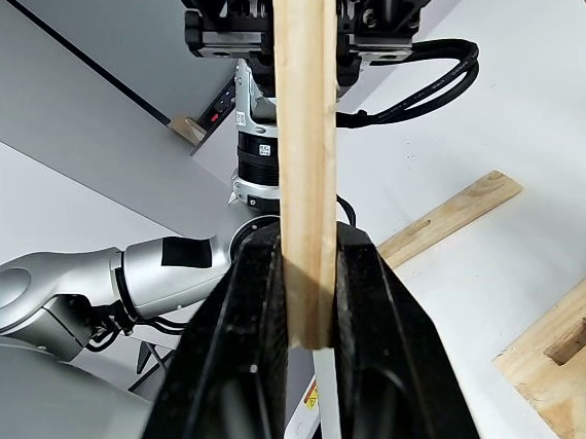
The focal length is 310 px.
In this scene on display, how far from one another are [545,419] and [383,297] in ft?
0.720

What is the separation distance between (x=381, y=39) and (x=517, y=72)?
0.465 m

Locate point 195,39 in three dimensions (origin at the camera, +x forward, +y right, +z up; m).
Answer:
(0.111, -0.034, 0.063)

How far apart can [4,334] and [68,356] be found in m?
0.050

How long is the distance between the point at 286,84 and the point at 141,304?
0.878 feet

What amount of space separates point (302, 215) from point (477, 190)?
1.212 ft

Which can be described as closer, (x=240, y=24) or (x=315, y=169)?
(x=315, y=169)

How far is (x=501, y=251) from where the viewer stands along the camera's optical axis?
11.94 inches

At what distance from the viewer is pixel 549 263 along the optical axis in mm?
262

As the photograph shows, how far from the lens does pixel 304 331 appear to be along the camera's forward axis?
7.8 centimetres

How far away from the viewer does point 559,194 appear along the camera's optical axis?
29.1 centimetres

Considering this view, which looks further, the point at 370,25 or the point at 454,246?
the point at 454,246

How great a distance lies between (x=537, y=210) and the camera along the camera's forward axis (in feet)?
0.983

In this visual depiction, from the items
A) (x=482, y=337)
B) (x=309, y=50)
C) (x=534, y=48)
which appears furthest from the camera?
(x=534, y=48)

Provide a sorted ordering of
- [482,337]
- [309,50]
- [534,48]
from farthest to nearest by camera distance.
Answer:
[534,48], [482,337], [309,50]

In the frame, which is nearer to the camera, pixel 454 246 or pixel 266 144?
pixel 266 144

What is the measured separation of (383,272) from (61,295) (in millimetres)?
296

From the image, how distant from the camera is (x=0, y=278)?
10.53 inches

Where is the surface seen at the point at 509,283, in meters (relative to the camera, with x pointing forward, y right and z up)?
(0.279, 0.198, -0.058)

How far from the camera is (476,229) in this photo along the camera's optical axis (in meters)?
0.339

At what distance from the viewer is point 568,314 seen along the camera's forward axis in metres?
0.217

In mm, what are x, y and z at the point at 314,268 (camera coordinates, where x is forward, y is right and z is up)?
(76, 5, -12)

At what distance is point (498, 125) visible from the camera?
40.8cm
